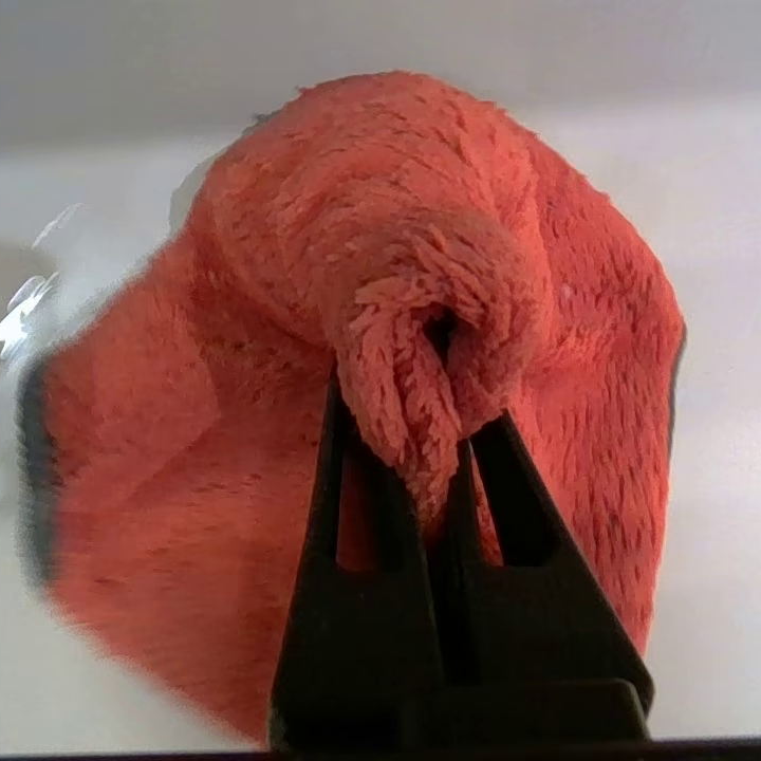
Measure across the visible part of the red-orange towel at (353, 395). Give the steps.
Actual size: about 13.7 cm
Opposite edges: (49, 466), (680, 319)
Apparent size = sqrt((680 - 49)^2 + (466 - 319)^2) = 648 px
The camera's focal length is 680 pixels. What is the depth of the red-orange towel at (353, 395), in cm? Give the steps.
Distance = focal length * actual size / apparent size = 680 * 13.7 / 648 = 14.4 cm
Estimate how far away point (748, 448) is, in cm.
15.6
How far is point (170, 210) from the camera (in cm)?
14.1
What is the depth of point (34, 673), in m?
0.142
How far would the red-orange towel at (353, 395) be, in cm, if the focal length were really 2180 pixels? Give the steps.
Distance = focal length * actual size / apparent size = 2180 * 13.7 / 648 = 46.1 cm
